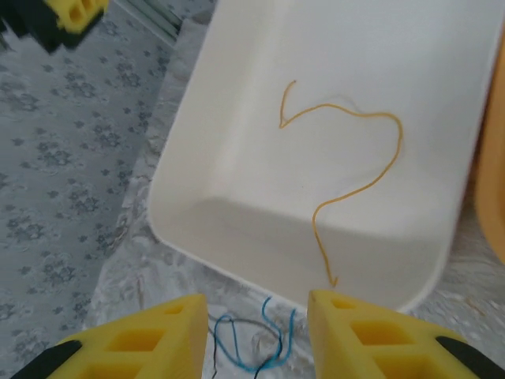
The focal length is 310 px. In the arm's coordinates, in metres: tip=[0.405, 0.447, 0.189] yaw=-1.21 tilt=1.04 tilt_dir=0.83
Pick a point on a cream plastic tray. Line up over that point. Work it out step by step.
Cream plastic tray: at (237, 158)
Where the gripper would land: (400, 317)
Offset right in the image ≈ -0.139 m
Offset up in the image ≈ 0.174 m
Image right, in the arm's axes = (cos(yaw), sin(yaw)) = (cos(-1.21), sin(-1.21)) = (0.353, -0.936)
Image up, in the arm's axes = (-sin(yaw), cos(yaw)) = (0.936, 0.353)
Move = offset right × image right + offset up × image up = -0.139 × (0.353, -0.936) + 0.174 × (0.936, 0.353) = (0.114, 0.192) m
Goal = tip + move = (0.405, 0.447) + (0.114, 0.192) = (0.519, 0.639) m
Length of the move = √(0.114² + 0.192²) = 0.223 m
Lined up already (within 0.02 m)? 0.223 ≥ 0.02, so no
